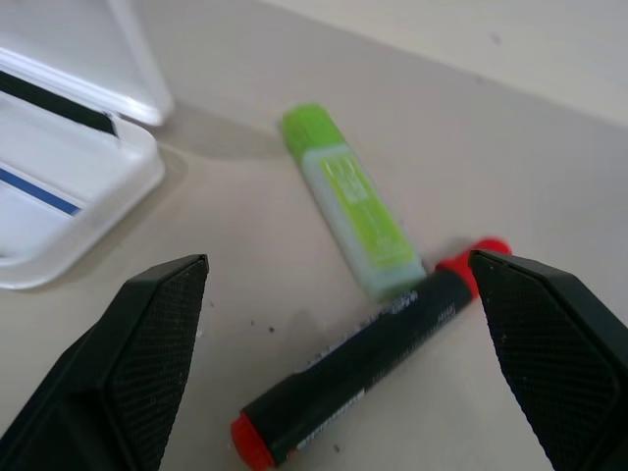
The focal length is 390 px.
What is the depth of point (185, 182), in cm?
18.8
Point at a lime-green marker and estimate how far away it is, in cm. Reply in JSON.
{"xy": [352, 201], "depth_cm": 17.7}
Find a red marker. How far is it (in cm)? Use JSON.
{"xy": [372, 364], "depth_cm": 13.3}
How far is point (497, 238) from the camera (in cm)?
17.9
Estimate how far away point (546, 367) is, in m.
0.070
